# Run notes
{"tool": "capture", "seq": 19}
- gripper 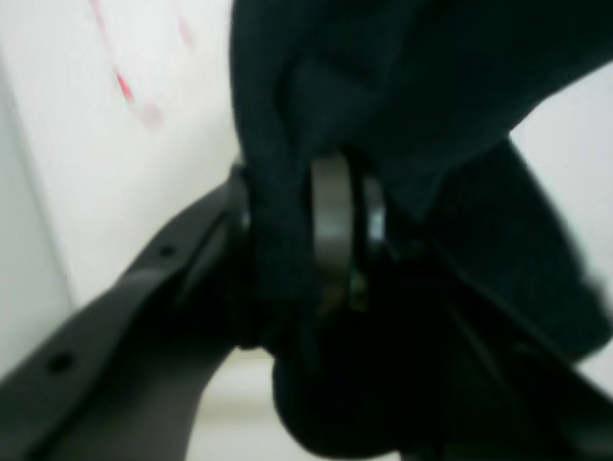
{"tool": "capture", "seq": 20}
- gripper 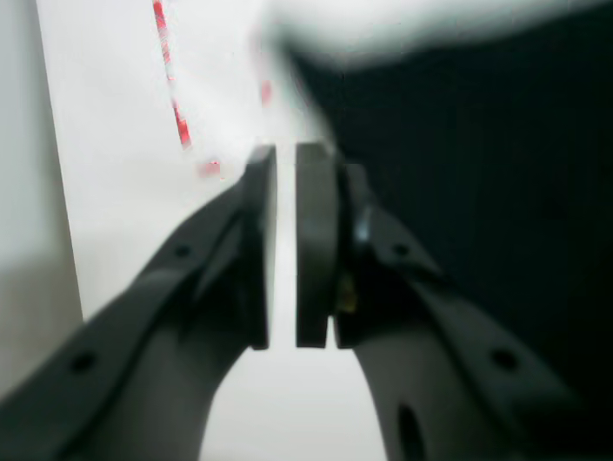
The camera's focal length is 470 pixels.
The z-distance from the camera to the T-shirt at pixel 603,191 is 220 mm.
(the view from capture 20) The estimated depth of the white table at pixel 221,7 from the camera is 340 mm.
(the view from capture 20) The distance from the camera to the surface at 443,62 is 258 mm.
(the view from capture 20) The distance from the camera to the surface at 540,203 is 234 mm.
